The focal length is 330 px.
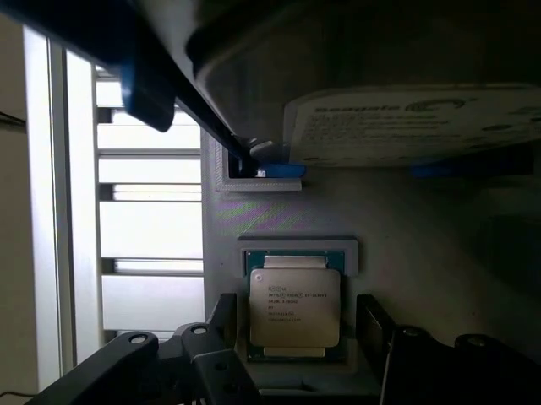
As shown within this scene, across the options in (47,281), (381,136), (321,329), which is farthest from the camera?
(47,281)

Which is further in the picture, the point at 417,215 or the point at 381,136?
the point at 417,215

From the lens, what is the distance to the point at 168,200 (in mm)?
171

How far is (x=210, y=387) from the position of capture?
70 mm

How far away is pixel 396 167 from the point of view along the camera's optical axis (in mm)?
157

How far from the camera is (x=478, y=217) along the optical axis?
6.27 inches

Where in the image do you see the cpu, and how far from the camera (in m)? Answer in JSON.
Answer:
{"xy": [294, 308], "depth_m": 0.150}

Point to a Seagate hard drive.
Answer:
(407, 126)

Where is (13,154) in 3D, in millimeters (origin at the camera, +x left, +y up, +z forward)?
(293, 59, 375)

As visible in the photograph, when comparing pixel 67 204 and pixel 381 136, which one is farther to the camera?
pixel 67 204

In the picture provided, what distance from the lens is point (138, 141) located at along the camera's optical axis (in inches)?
6.65

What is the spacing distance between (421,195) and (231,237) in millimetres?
94

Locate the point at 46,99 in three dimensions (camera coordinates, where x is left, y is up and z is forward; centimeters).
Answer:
(11.3, 5.4, 16.6)

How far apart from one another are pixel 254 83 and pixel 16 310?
17.09 inches

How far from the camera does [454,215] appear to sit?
0.524ft

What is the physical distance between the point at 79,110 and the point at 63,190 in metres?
0.042

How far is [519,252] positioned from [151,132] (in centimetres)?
19.1

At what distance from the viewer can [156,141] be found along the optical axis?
16.8cm

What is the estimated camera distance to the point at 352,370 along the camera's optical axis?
154mm
